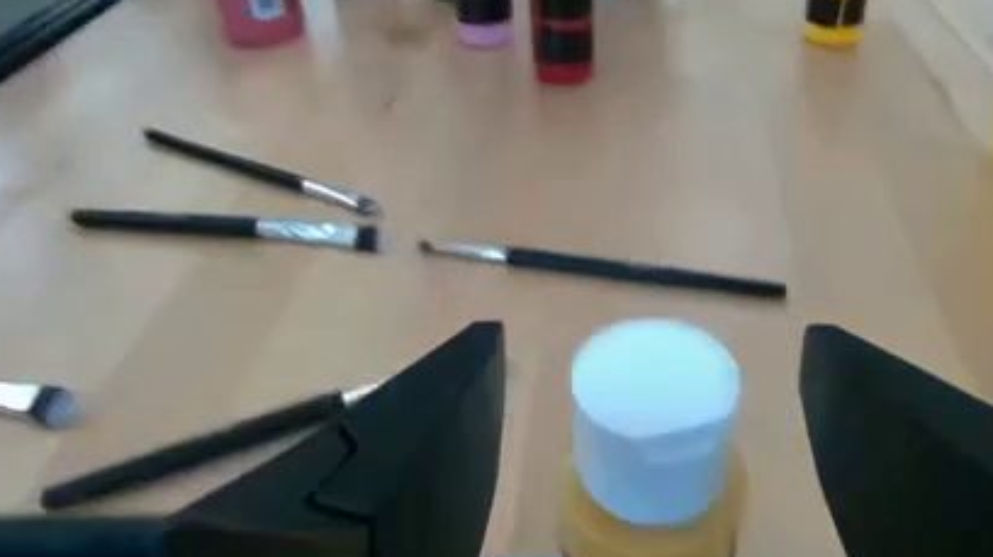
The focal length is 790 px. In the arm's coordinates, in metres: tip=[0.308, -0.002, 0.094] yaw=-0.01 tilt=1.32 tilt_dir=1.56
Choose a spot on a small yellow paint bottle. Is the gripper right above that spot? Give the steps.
Small yellow paint bottle: pixel (651, 485)
Spot straight below the gripper: (661, 437)
Error right in the picture ≈ -0.002 m
Error up in the picture ≈ -0.002 m
Picture right, in the arm's axes = (cos(yaw), sin(yaw)) = (cos(-0.01), sin(-0.01)) = (1.000, -0.010)
Picture up, in the arm's axes = (-sin(yaw), cos(yaw)) = (0.010, 1.000)
Move = error right × picture right + error up × picture up = -0.002 × (1.000, -0.010) + (-0.002) × (0.010, 1.000) = (-0.002, -0.002) m
New position = tip + move = (0.308, -0.002) + (-0.002, -0.002) = (0.306, -0.004) m
Distance to move = √((-0.002)² + (-0.002)²) = 0.003 m
Lined up (within 0.02 m)? 0.003 < 0.02, so yes
